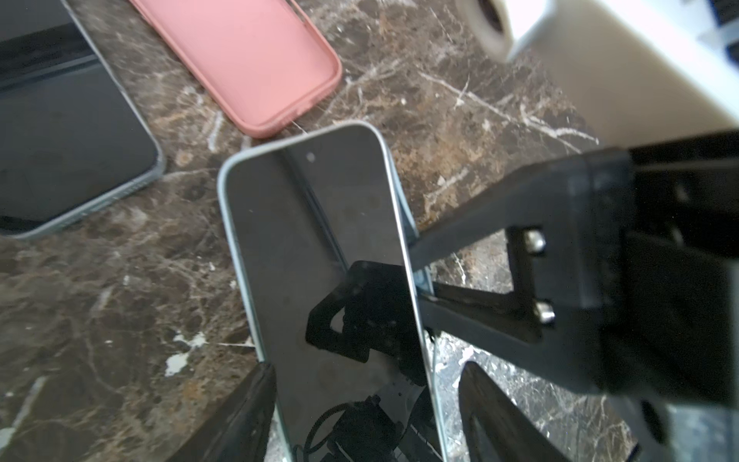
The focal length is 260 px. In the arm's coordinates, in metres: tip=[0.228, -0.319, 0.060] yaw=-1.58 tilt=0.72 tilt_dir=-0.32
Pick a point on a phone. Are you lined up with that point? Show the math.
Phone: at (320, 240)
Spot straight below the gripper: (356, 372)
Error right in the image ≈ -0.016 m
Error up in the image ≈ 0.048 m
Image right, in the arm's axes = (cos(yaw), sin(yaw)) = (cos(-1.58), sin(-1.58)) = (-0.009, -1.000)
Image up, in the arm's axes = (-sin(yaw), cos(yaw)) = (1.000, -0.009)
Move = error right × image right + error up × image up = -0.016 × (-0.009, -1.000) + 0.048 × (1.000, -0.009) = (0.048, 0.016) m
Goal = tip + move = (0.228, -0.319) + (0.048, 0.016) = (0.276, -0.303) m
Length of the move = √(0.048² + 0.016²) = 0.051 m
Lined up (within 0.02 m)? 0.051 ≥ 0.02, so no
